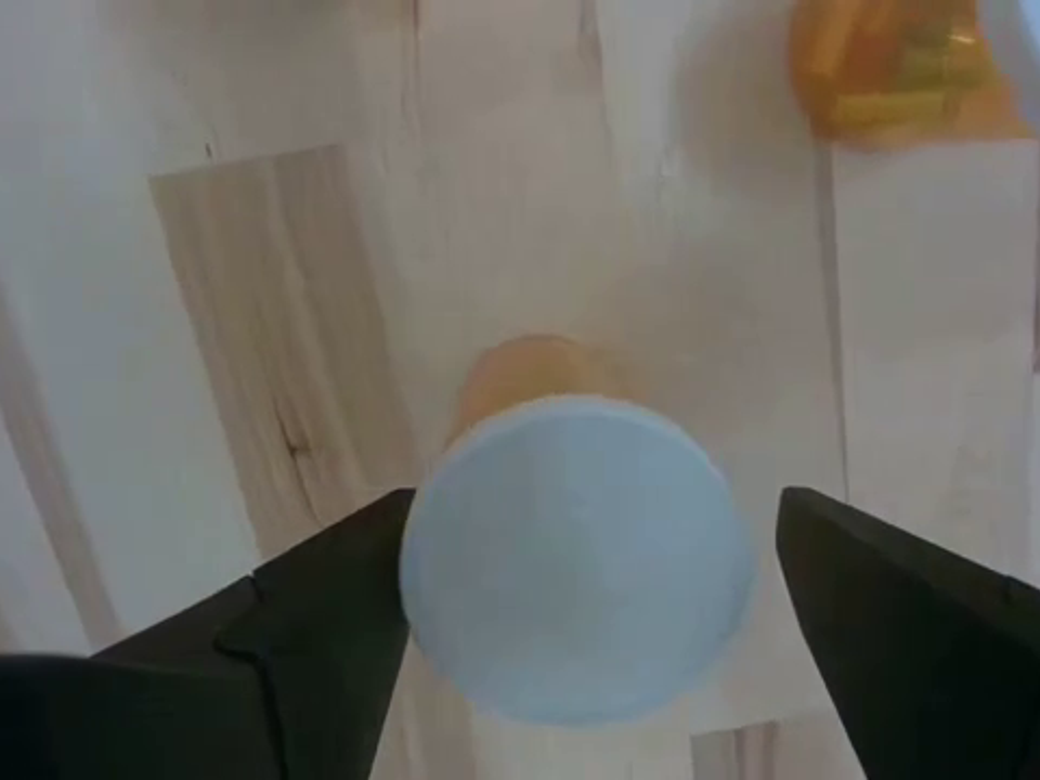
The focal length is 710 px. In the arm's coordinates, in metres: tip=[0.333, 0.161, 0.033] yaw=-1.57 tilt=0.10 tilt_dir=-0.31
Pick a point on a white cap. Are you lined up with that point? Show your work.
White cap: pixel (575, 557)
Where the gripper would land: (604, 513)
Offset right in the picture ≈ -0.006 m
Offset up in the picture ≈ 0.005 m (as if seen from straight overhead; perspective puts the point's pixel below the landing spot)
Picture right, in the arm's axes = (cos(yaw), sin(yaw)) = (cos(-1.57), sin(-1.57)) = (0.001, -1.000)
Picture up, in the arm's axes = (-sin(yaw), cos(yaw)) = (1.000, 0.001)
Move = offset right · picture right + offset up · picture up = -0.006 · (0.001, -1.000) + 0.005 · (1.000, 0.001) = (0.005, 0.006) m
Target = tip + move = (0.333, 0.161) + (0.005, 0.006) = (0.338, 0.167) m
Distance to move = √(0.005² + 0.006²) = 0.008 m
Lined up (within 0.02 m)? 0.008 < 0.02, so yes
